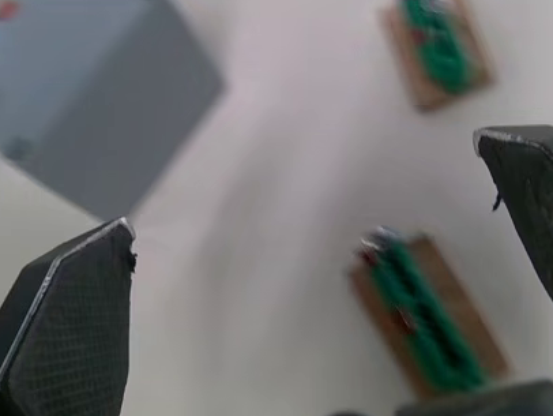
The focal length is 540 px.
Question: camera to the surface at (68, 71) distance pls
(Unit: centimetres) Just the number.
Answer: 14.7

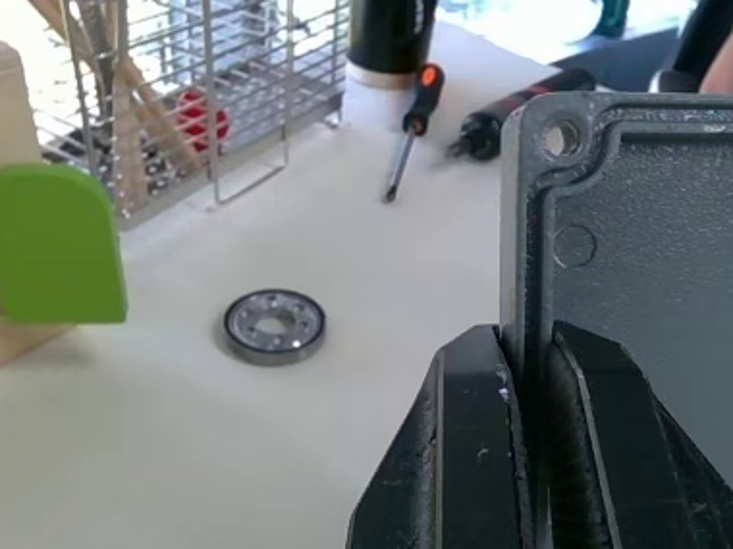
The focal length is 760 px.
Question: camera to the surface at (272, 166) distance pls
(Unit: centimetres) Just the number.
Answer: 49.3

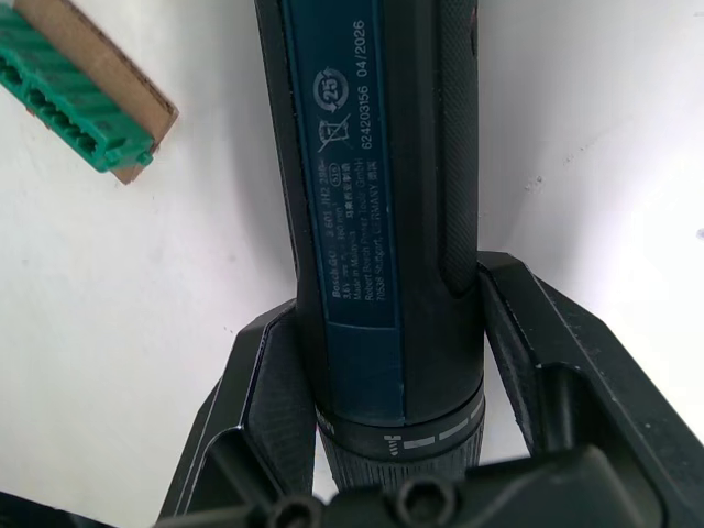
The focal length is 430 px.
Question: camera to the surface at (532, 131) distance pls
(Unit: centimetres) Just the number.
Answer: 8.7

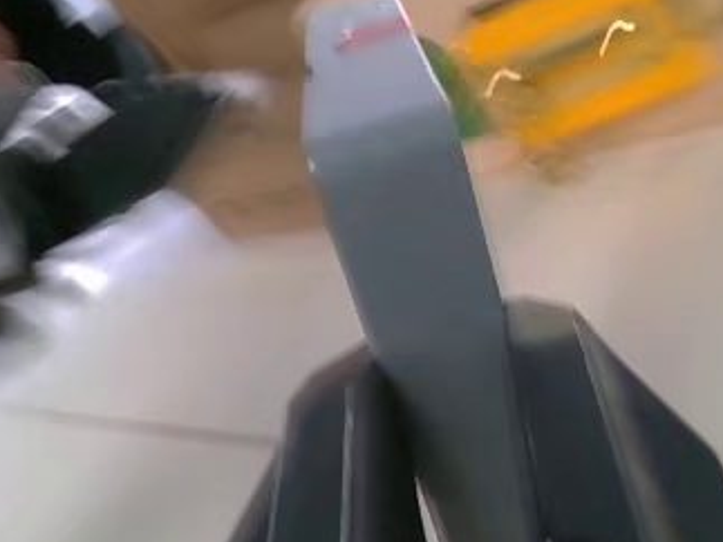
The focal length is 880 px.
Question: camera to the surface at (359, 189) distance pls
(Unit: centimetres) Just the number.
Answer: 8.5

